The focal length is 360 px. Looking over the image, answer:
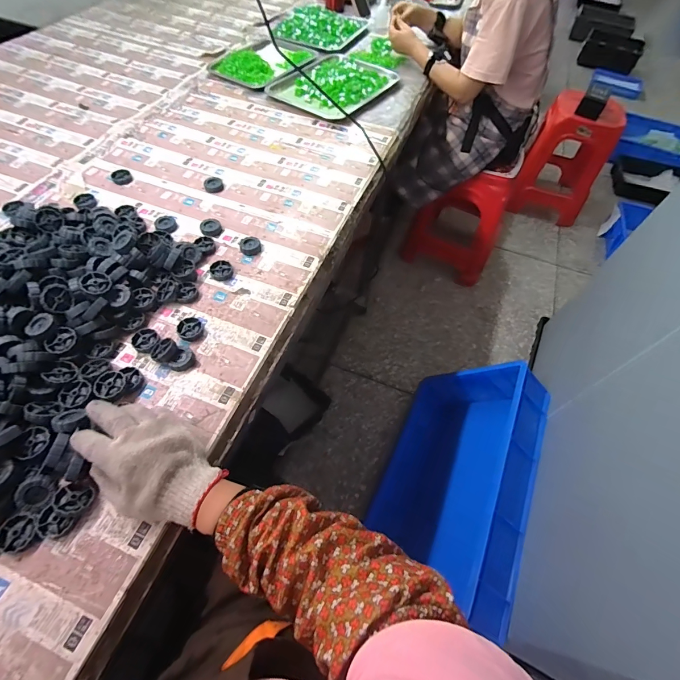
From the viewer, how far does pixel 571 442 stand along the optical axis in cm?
81.6

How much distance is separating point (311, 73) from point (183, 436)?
44.09 inches

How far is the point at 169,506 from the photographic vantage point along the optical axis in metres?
0.402

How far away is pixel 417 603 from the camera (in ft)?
0.909

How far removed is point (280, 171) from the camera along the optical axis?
83.7 cm

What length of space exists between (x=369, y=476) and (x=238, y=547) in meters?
0.882

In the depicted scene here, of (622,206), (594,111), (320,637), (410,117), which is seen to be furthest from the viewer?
(622,206)

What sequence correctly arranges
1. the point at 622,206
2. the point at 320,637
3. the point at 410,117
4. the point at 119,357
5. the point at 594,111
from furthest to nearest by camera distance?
1. the point at 622,206
2. the point at 594,111
3. the point at 410,117
4. the point at 119,357
5. the point at 320,637

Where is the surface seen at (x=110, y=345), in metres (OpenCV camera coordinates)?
(-0.352, 0.009, 0.558)

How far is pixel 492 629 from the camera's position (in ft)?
2.369

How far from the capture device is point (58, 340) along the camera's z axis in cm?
53.1

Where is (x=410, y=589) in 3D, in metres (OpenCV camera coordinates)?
(0.054, 0.191, 0.279)

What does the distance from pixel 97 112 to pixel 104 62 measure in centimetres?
32.3

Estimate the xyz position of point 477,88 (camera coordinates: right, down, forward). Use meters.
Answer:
(0.399, -0.728, 1.052)

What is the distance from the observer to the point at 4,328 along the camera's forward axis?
1.680 feet

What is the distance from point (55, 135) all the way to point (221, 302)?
0.747 meters

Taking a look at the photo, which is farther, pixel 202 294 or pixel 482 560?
pixel 482 560

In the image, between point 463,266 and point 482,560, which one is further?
point 463,266

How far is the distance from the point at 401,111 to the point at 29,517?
1139 mm

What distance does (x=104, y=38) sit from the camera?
1.224 metres

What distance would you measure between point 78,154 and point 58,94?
13.74 inches

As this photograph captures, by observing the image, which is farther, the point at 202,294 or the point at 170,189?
the point at 170,189

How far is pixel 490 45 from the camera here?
0.970m
